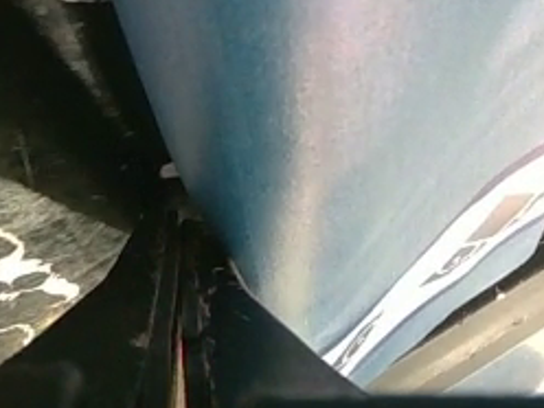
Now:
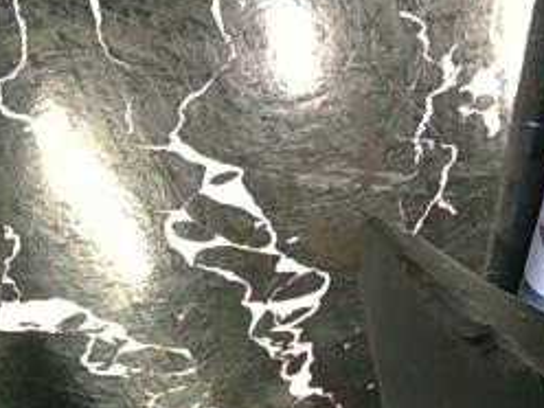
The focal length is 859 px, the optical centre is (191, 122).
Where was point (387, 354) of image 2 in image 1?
on the gripper
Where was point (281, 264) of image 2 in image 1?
out of view
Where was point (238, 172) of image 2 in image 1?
out of view
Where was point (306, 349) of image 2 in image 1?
out of view
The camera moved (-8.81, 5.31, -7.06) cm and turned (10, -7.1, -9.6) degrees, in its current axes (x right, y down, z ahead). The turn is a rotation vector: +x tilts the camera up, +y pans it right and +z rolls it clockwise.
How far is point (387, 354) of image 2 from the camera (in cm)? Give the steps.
In image 1: it moves with the camera, so can't triangulate
Depth ~ 13.2 cm
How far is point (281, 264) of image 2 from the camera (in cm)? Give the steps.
In image 1: out of view, so can't triangulate
Depth ~ 23.7 cm
